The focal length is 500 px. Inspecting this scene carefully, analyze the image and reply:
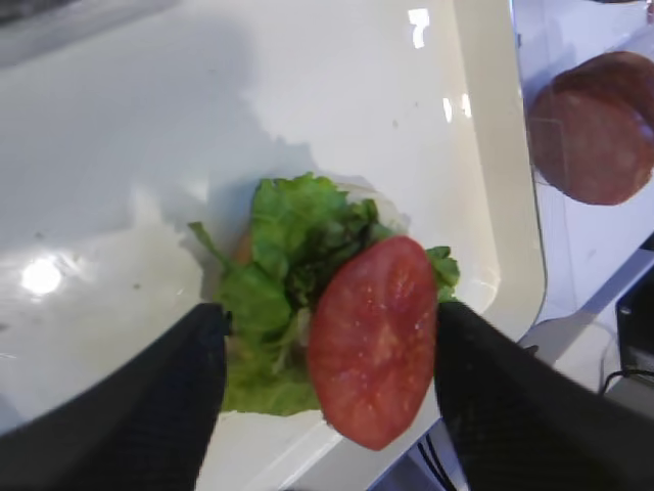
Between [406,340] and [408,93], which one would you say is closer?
[406,340]

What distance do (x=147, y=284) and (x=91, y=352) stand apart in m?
0.03

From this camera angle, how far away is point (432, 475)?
31.1 cm

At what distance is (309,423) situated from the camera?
241 millimetres

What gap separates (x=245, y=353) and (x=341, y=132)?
0.10m

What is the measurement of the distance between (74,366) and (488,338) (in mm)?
141

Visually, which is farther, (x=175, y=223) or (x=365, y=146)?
(x=365, y=146)

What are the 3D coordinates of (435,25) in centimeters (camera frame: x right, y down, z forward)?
(4.9, -9.0, 23.1)

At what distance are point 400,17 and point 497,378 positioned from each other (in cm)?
17.6

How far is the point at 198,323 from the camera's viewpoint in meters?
0.10

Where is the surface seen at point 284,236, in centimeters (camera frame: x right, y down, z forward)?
(-1.4, 0.5, 16.5)

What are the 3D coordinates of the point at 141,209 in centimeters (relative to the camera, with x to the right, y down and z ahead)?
(-6.4, -0.4, 17.2)

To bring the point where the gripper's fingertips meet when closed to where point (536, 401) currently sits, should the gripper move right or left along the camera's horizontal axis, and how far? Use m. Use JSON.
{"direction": "right", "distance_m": 0.030}

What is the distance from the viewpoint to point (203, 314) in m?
0.11

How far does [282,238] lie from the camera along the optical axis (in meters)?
0.17

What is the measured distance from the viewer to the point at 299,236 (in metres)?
0.17

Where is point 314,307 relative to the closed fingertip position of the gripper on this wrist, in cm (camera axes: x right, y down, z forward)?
(-0.6, 0.1, 4.6)

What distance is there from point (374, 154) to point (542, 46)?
13.6cm

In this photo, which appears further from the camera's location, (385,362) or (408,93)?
(408,93)

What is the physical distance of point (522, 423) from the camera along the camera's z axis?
7.3cm

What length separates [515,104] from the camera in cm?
24.3

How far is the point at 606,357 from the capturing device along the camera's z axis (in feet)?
1.62

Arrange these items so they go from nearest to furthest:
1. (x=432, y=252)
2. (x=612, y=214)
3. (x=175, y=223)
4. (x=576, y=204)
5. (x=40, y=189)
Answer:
(x=40, y=189), (x=175, y=223), (x=432, y=252), (x=576, y=204), (x=612, y=214)

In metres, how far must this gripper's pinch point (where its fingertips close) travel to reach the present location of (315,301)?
0.05

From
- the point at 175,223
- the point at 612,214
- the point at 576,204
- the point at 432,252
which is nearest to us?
the point at 175,223

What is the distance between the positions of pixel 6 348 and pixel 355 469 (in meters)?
0.18

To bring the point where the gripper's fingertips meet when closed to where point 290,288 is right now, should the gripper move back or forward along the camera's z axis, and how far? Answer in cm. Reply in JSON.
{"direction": "forward", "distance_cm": 4.5}
